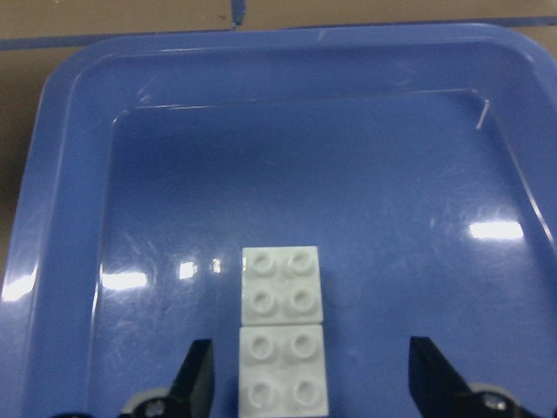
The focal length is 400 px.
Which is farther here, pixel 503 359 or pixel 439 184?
pixel 439 184

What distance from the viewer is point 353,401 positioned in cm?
16.4

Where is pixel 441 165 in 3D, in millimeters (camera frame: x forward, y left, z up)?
(219, -87, 24)

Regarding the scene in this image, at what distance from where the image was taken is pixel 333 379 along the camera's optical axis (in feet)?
0.548

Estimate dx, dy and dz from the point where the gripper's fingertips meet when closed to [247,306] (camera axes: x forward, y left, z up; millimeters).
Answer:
(0, 25, 19)

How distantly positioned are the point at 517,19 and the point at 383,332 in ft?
0.803

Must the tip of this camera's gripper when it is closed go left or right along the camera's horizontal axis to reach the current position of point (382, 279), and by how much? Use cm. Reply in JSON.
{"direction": "right", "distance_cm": 3.6}

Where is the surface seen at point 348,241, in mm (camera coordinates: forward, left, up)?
(196, -33, -16)

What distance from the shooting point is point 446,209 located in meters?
0.207

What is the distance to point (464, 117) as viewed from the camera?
23.5cm

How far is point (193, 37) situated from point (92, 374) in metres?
0.168

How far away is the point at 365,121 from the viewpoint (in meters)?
0.231

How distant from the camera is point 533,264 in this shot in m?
0.194

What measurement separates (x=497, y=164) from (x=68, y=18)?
0.278 meters

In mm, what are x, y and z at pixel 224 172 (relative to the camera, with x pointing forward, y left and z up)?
(211, 29, 19)

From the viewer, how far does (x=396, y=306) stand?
0.597 feet

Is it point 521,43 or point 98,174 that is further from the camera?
point 521,43

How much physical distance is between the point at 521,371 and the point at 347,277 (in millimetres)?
82

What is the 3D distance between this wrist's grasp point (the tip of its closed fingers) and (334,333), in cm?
2.0

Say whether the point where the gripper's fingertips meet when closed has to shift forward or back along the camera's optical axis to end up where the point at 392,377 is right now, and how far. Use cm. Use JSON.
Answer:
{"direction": "back", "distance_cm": 2.1}

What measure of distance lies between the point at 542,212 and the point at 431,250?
64mm

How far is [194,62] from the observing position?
8.41 inches

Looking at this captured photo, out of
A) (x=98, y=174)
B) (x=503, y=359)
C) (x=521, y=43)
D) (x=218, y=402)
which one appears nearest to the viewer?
(x=218, y=402)

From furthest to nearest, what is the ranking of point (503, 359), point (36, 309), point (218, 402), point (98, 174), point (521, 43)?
1. point (521, 43)
2. point (98, 174)
3. point (503, 359)
4. point (36, 309)
5. point (218, 402)

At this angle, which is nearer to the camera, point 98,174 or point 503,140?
point 98,174

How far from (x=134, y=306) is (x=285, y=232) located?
0.076 m

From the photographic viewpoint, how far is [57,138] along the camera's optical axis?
0.178 metres
